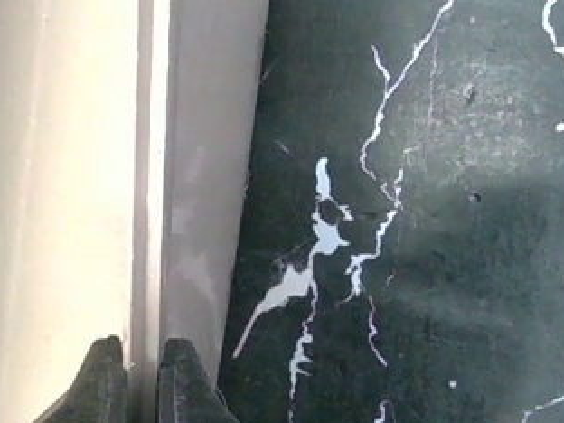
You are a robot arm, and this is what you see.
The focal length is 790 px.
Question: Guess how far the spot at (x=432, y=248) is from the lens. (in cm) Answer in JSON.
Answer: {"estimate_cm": 21.4}

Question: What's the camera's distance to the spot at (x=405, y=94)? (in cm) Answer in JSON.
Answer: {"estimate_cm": 21.2}

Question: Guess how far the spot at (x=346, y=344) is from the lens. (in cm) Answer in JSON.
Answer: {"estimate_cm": 22.4}

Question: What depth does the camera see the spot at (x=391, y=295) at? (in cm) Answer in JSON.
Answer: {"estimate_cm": 21.9}

